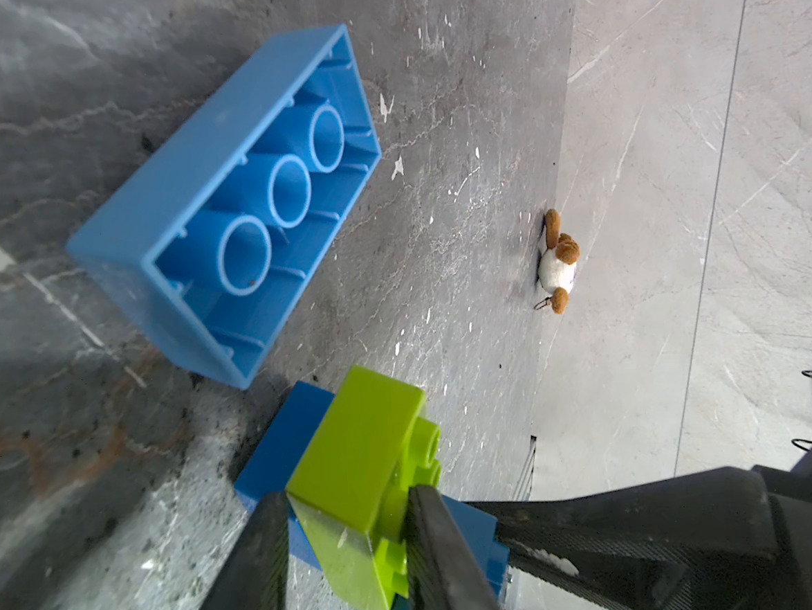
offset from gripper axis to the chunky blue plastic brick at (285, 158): left 11 millimeters / up 66 millimeters
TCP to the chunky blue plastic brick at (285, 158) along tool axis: 18 millimeters
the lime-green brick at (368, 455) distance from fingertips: 16 millimeters
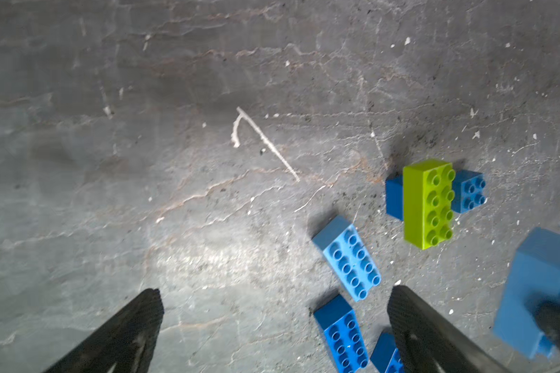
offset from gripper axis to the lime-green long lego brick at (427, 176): right 117 millimeters / up 2 millimeters
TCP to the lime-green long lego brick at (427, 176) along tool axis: 97 millimeters
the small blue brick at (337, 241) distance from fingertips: 103 millimeters
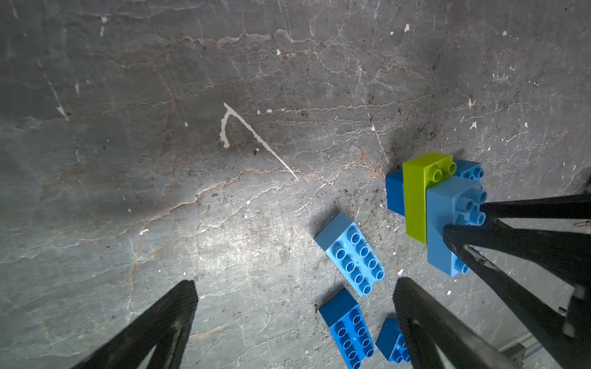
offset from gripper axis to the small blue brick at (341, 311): right 41 millimeters / down 91 millimeters
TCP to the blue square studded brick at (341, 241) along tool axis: 57 millimeters
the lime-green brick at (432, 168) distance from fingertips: 129 millimeters
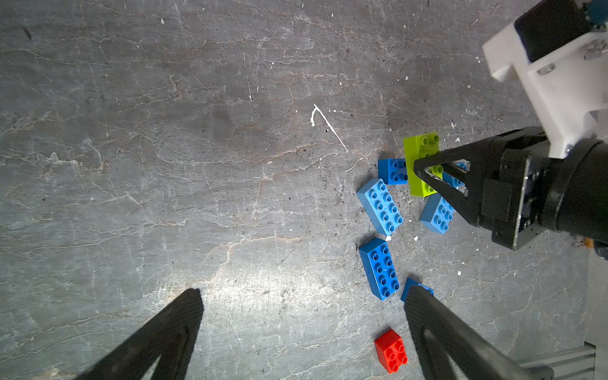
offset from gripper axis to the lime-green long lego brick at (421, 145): right 127 millimeters / up 17 millimeters
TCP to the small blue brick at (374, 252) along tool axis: 133 millimeters
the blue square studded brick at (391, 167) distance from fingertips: 219 millimeters
